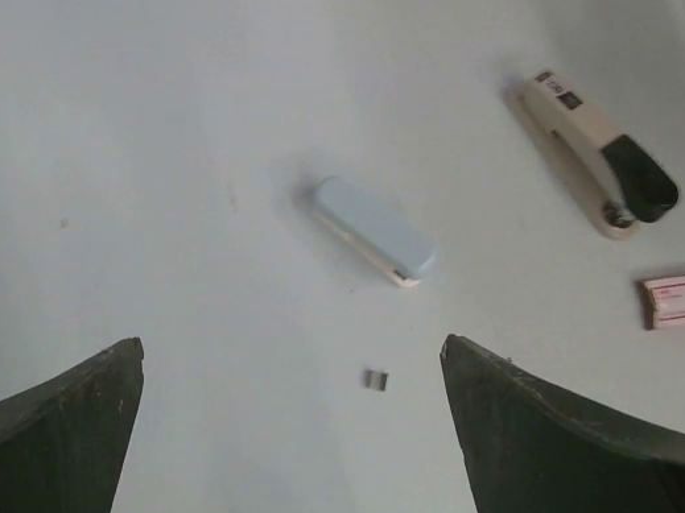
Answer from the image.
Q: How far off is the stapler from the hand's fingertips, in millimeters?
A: 349
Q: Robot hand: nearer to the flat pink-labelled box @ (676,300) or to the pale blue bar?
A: pale blue bar
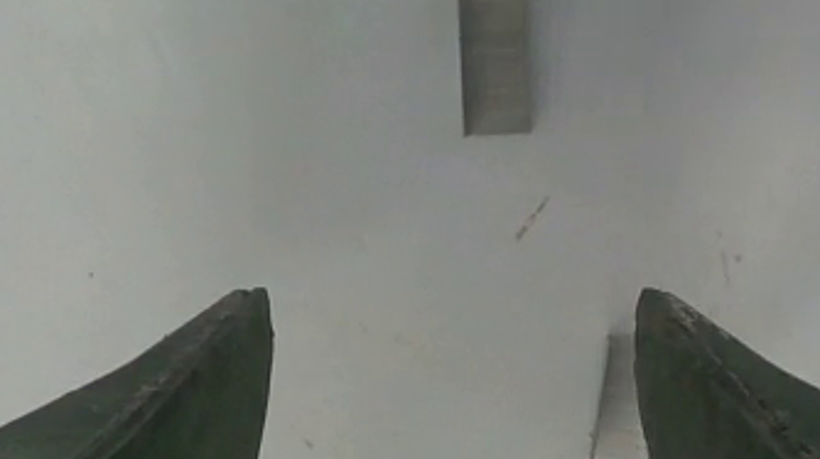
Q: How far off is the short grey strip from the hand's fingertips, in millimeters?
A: 65
